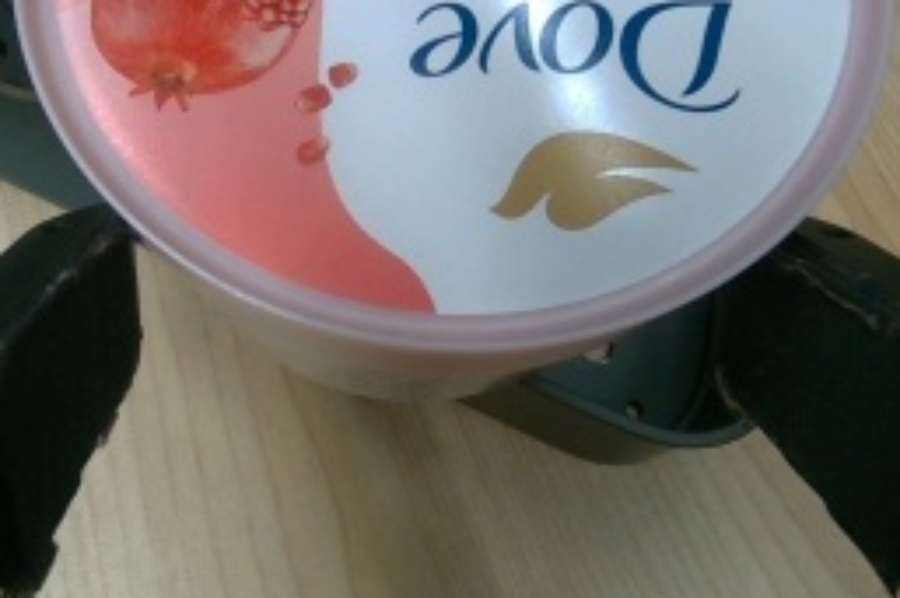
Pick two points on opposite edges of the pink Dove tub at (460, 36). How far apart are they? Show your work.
Actual size ≈ 7.5 cm
Opposite edges: (44, 97), (878, 91)
Size in pixels = √((878 − 44)² + (97 − 91)²) = 834 px
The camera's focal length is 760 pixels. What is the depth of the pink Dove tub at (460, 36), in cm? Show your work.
Distance from the camera = focal length × actual size / size in pixels = 760 × 7.5 / 834 = 6.8 cm
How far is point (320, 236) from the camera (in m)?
0.063
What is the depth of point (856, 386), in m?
0.071
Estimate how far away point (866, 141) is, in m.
0.224
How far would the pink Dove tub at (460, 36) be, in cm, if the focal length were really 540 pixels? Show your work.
Distance from the camera = focal length × actual size / size in pixels = 540 × 7.5 / 834 = 4.9 cm
